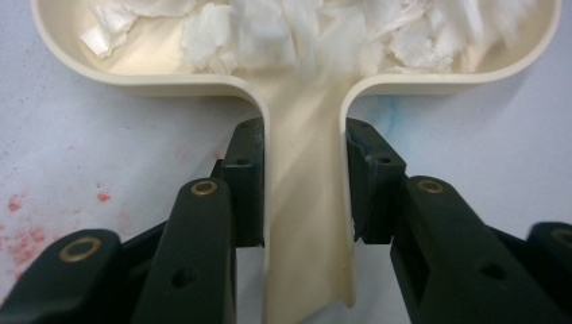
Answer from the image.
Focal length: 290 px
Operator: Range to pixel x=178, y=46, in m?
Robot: It's about 0.10m away.
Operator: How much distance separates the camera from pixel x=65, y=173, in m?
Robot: Roughly 0.11m.
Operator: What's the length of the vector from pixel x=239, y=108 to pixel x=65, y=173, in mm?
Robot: Looks like 71mm.
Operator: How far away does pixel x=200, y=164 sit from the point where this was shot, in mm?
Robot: About 113mm from the camera.
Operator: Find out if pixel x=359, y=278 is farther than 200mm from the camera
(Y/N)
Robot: N
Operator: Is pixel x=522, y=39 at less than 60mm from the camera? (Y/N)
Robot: N
